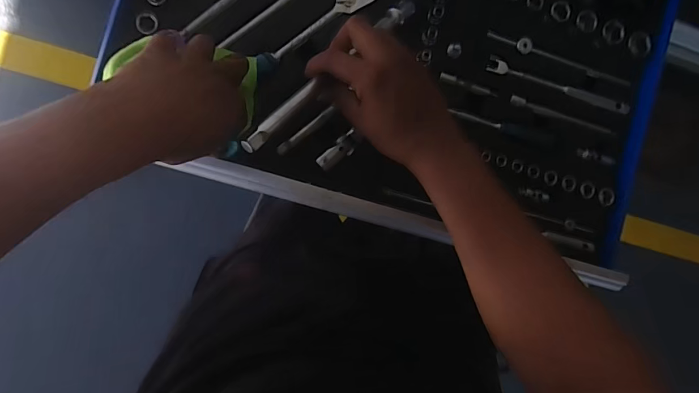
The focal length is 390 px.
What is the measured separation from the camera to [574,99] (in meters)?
0.459

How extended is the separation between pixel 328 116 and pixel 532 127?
23.7 cm

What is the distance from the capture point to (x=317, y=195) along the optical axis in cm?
40.4

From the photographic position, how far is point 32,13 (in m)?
1.230

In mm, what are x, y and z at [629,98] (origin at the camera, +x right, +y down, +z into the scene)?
(336, -118, 470)

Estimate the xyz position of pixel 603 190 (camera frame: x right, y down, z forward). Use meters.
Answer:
(0.297, -0.007, 0.457)

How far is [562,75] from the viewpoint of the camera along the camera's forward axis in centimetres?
46.7

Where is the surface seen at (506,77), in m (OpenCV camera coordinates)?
(0.183, -0.138, 0.454)

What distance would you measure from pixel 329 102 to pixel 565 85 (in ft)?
0.934

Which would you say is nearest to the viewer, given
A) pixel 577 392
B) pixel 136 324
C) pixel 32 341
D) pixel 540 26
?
pixel 577 392

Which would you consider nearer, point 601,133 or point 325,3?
point 325,3

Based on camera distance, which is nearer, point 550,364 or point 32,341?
point 550,364

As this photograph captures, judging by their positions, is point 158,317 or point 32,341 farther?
point 158,317

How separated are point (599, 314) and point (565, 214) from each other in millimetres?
195

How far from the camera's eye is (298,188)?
0.400m

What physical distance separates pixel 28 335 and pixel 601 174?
59.6 cm

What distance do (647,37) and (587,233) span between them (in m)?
0.244

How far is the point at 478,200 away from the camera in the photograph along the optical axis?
322 millimetres

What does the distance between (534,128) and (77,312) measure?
20.08 inches

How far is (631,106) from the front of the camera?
472mm

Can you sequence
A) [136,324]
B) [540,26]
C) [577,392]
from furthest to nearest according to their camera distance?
[540,26]
[136,324]
[577,392]

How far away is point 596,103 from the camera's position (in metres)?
0.464

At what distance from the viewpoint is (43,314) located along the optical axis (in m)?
0.337
